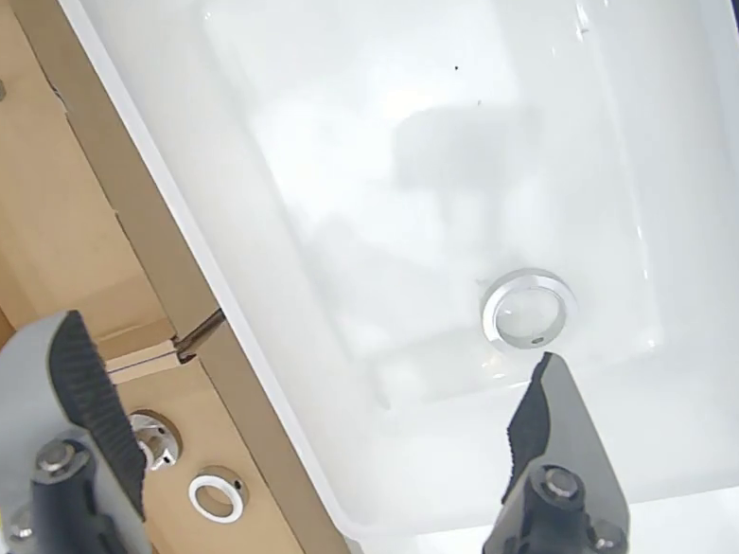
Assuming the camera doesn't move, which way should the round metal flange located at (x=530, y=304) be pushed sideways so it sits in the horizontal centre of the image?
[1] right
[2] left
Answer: [2]
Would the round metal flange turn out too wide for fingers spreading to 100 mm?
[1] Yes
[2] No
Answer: [2]
